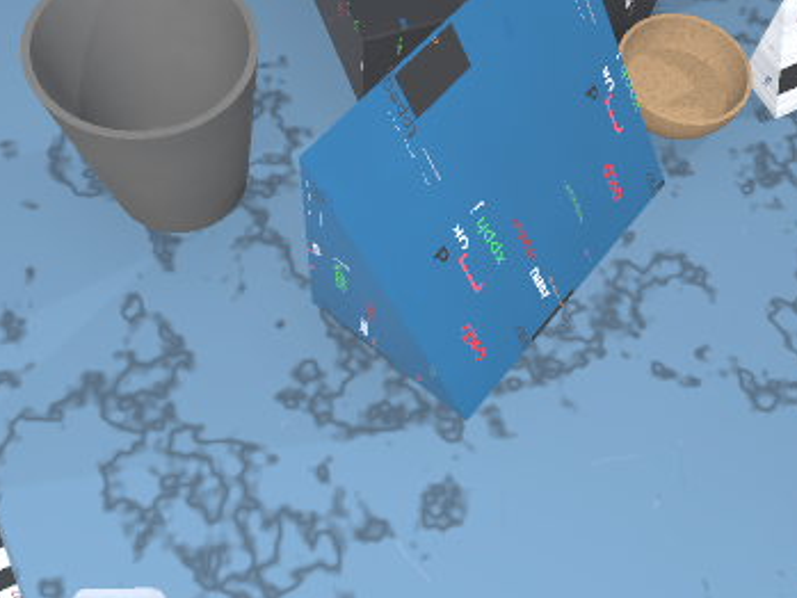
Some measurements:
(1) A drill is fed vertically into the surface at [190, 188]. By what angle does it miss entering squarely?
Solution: Roughly 82 degrees
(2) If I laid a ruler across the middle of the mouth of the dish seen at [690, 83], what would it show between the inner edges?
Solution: Roughly 2.2 inches
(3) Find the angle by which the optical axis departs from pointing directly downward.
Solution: Roughly 27 degrees
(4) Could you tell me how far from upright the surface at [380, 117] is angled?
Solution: Roughly 38 degrees
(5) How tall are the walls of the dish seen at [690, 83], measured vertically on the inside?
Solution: Roughly 0.6 inches
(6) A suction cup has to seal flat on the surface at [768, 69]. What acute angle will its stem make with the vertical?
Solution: Roughly 90 degrees
